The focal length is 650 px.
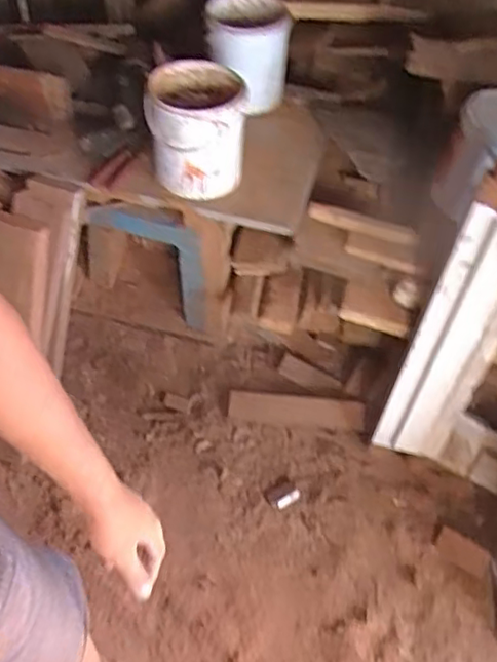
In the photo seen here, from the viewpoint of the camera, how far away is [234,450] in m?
1.56

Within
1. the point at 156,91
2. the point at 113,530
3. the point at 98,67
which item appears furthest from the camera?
the point at 98,67

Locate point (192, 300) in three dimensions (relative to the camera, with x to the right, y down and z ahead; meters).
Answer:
(-0.140, -0.077, 1.622)

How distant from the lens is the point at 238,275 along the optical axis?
149.0 cm

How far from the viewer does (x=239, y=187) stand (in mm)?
1288

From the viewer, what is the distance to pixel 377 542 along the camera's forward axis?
4.851 feet

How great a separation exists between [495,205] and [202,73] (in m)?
0.58

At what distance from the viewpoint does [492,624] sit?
1350 millimetres

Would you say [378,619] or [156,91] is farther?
[378,619]

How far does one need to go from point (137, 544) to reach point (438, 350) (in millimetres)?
857

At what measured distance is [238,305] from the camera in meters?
1.47

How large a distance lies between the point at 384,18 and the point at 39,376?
1.43 meters

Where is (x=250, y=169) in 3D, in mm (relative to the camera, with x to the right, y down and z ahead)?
(3, -332, 1340)

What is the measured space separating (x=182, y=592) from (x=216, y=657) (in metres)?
0.14

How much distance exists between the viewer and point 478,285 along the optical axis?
1.20 m

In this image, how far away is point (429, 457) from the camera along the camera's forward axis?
1.50 meters

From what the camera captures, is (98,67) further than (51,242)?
Yes

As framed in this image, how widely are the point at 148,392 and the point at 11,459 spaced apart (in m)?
0.35

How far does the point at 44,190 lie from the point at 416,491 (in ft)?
3.50

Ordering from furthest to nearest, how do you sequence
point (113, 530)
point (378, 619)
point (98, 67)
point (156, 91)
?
point (98, 67), point (378, 619), point (156, 91), point (113, 530)

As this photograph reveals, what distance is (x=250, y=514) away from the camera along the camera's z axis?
1.47 metres

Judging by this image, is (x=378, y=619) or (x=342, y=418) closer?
(x=378, y=619)

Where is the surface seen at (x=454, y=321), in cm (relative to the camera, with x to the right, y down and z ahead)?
(40.1, -1.8, 128.1)
